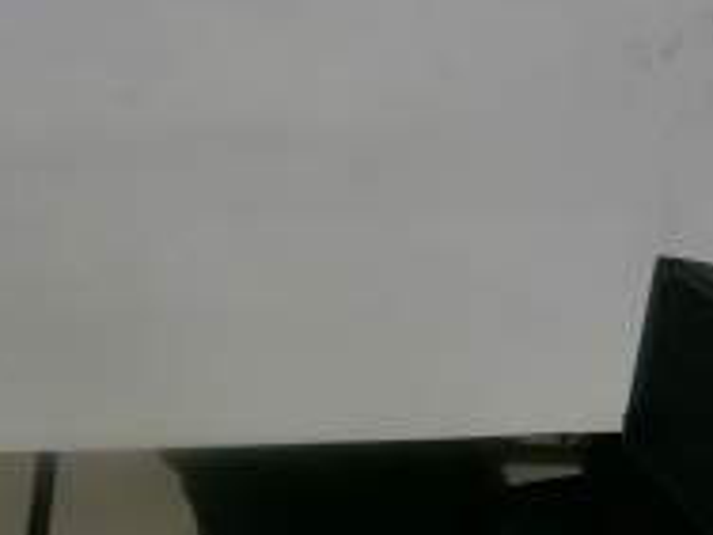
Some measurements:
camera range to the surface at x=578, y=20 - 24.1 cm.
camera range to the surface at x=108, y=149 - 23.4 cm.
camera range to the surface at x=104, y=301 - 24.9 cm.
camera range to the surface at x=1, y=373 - 25.2 cm.
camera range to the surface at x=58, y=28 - 22.1 cm.
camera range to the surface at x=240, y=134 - 23.8 cm.
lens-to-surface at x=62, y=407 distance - 25.9 cm.
